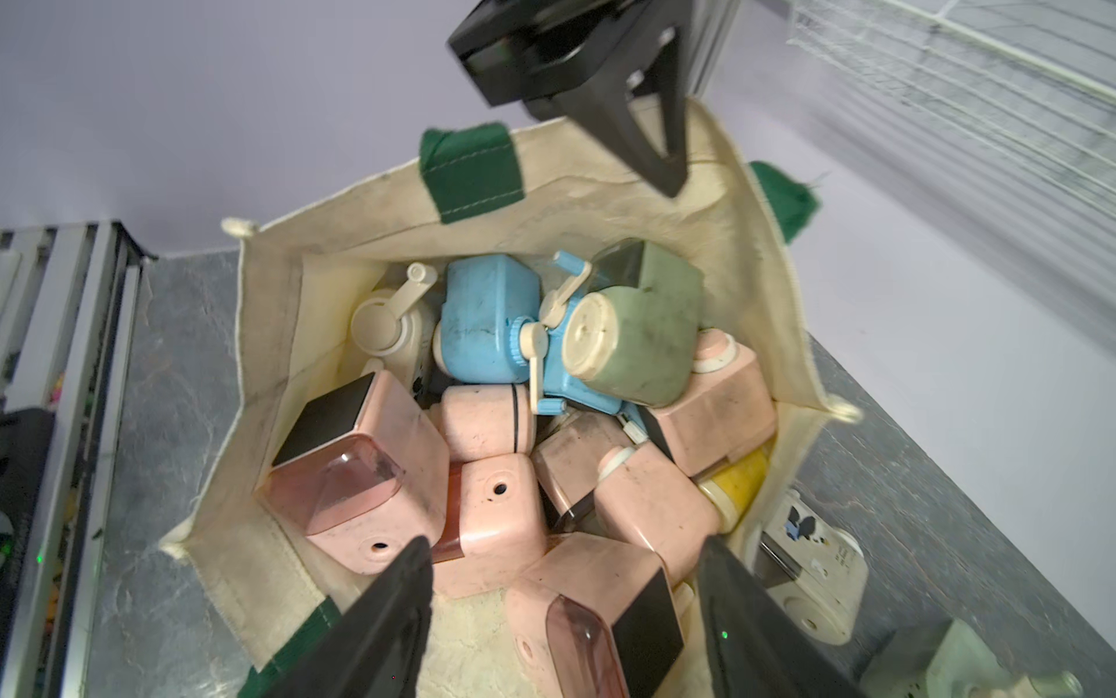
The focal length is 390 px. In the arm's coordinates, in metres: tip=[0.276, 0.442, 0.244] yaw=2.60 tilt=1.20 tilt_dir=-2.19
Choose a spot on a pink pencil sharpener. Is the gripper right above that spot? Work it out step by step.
Pink pencil sharpener: pixel (494, 539)
Where the gripper would land: (500, 657)
Offset right in the picture ≈ -0.013 m
Offset up in the picture ≈ 0.046 m
Picture right, in the arm's axes = (cos(yaw), sin(yaw)) = (cos(2.60), sin(2.60)) = (-0.857, 0.516)
Picture up, in the arm's axes = (-sin(yaw), cos(yaw)) = (-0.516, -0.857)
Move = offset right × picture right + offset up × picture up = -0.013 × (-0.857, 0.516) + 0.046 × (-0.516, -0.857) = (-0.013, -0.046) m
New position = tip + move = (0.276, 0.442) + (-0.013, -0.046) = (0.263, 0.396) m
Length of the move = √((-0.013)² + (-0.046)²) = 0.048 m
Lined up (within 0.02 m)? 0.048 ≥ 0.02, so no
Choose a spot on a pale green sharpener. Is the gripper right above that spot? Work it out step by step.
Pale green sharpener: pixel (629, 342)
Where the gripper would land: (500, 657)
Offset right in the picture ≈ 0.050 m
Offset up in the picture ≈ 0.123 m
Picture right, in the arm's axes = (cos(yaw), sin(yaw)) = (cos(2.60), sin(2.60)) = (-0.857, 0.516)
Picture up, in the arm's axes = (-sin(yaw), cos(yaw)) = (-0.516, -0.857)
Move = offset right × picture right + offset up × picture up = 0.050 × (-0.857, 0.516) + 0.123 × (-0.516, -0.857) = (-0.106, -0.080) m
New position = tip + move = (0.276, 0.442) + (-0.106, -0.080) = (0.170, 0.362) m
Length of the move = √((-0.106)² + (-0.080)²) = 0.133 m
Lined up (within 0.02 m)? 0.133 ≥ 0.02, so no
